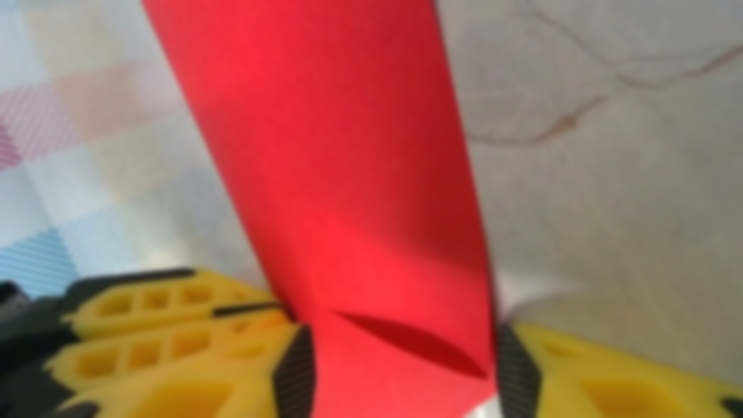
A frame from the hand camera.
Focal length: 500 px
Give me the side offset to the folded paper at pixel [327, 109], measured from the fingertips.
left 0.6 in
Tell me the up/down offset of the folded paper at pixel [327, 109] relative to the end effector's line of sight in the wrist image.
up 1.4 in
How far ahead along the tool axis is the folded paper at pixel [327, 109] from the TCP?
1.2 in
